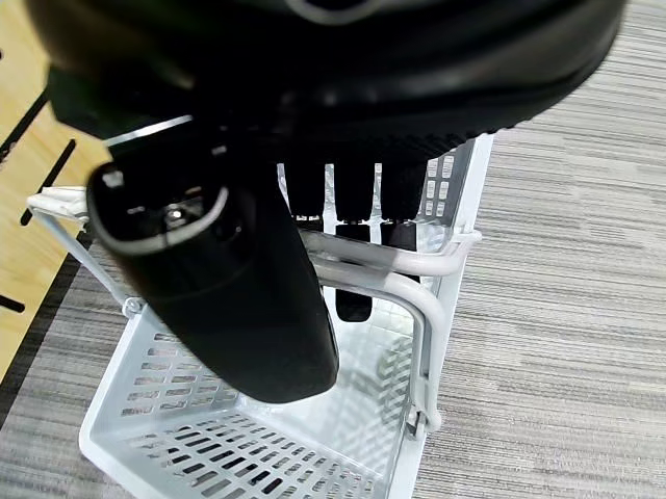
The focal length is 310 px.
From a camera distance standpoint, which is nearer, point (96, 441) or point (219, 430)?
point (96, 441)

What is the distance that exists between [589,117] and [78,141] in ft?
4.361

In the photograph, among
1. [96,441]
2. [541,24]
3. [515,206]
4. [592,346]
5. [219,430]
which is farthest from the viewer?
[515,206]

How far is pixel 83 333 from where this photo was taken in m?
0.643

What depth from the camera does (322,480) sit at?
0.327 metres

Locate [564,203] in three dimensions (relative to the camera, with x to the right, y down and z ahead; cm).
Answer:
(58.5, -14.3, 78.8)

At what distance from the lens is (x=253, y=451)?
0.310m

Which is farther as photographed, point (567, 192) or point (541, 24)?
point (567, 192)

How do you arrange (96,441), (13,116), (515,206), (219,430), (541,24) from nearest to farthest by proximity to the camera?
(541,24) → (96,441) → (219,430) → (13,116) → (515,206)

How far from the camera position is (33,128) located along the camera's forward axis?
1.728 ft

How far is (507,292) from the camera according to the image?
2.217 ft

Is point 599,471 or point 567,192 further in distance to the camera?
point 567,192

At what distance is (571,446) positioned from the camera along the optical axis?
536 millimetres

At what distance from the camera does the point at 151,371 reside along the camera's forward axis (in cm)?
30.0

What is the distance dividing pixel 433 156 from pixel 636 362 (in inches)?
31.51

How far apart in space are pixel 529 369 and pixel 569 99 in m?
0.894

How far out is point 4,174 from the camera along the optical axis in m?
0.485

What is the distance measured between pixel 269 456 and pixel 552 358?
57.3 cm

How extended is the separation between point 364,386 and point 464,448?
250 mm

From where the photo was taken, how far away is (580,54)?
1.85 inches

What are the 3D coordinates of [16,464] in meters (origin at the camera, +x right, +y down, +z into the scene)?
(-0.552, 0.358, 0.532)

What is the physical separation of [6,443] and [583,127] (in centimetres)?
154.9

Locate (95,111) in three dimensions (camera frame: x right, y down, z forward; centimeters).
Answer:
(-3.9, -2.4, 5.1)
